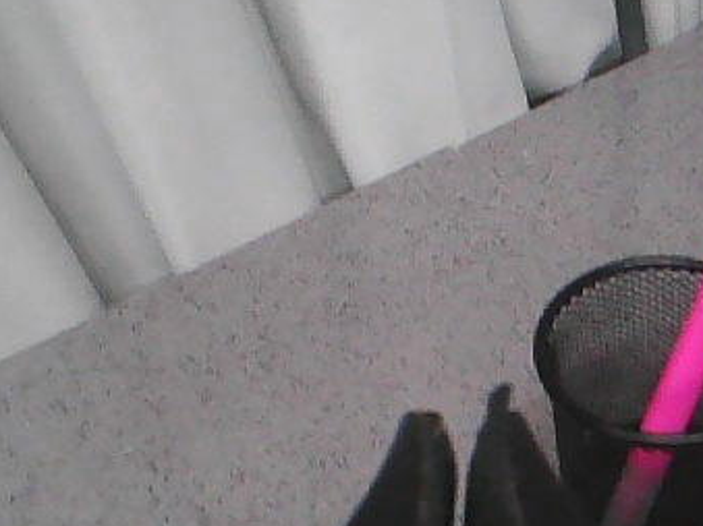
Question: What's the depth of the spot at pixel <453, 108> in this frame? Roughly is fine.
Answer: Around 595 millimetres.

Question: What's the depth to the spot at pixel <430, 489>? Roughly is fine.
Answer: Estimated at 93 millimetres.

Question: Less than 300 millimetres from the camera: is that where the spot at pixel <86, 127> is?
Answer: no

